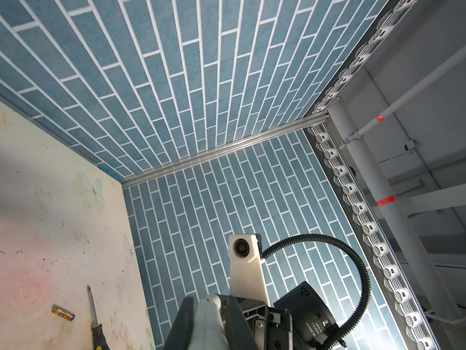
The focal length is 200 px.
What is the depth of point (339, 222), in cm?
78.1
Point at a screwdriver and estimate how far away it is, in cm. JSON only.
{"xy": [96, 330], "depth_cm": 39.4}
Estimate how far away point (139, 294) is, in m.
0.66
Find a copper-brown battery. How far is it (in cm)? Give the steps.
Position in the image: (65, 314)
Endpoints: (52, 308), (74, 318)
Size in pixels = √((74 - 52)² + (318 - 308)²) = 24 px
Real size ≈ 4.3 cm
Depth = focal length · real size / size in pixels = 200 · 4.3 / 24 = 35.8 cm
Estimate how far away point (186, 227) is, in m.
0.81
